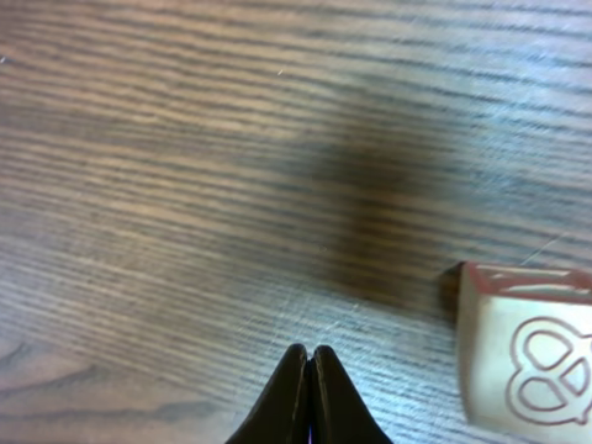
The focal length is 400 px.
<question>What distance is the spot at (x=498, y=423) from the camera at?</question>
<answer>about 86 millimeters</answer>
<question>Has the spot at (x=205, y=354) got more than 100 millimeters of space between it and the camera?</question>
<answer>yep</answer>
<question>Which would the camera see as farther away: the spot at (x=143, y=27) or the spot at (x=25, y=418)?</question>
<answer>the spot at (x=25, y=418)</answer>
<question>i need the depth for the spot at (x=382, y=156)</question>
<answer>about 112 millimeters</answer>
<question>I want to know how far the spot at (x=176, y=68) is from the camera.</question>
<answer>about 124 millimeters</answer>
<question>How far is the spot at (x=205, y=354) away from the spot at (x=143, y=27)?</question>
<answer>about 108 millimeters</answer>
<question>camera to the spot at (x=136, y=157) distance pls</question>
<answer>about 133 millimeters</answer>
